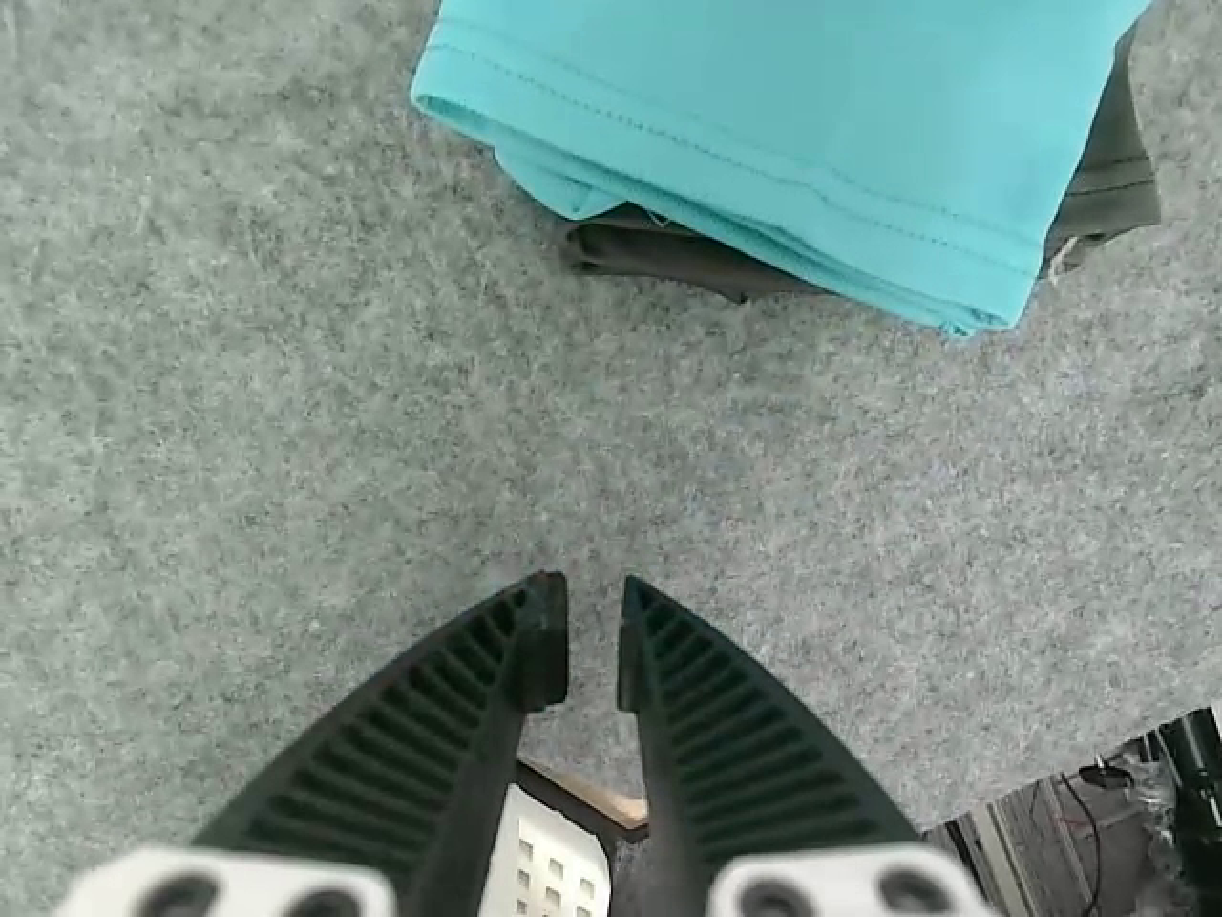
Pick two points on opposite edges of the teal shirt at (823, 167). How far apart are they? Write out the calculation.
Actual span ≈ 16.1 cm
Edge pixels: (503, 167), (1150, 167)
Apparent span = 1150 - 503 = 647 px
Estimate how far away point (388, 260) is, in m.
0.229
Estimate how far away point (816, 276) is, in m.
0.186
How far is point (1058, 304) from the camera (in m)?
0.248
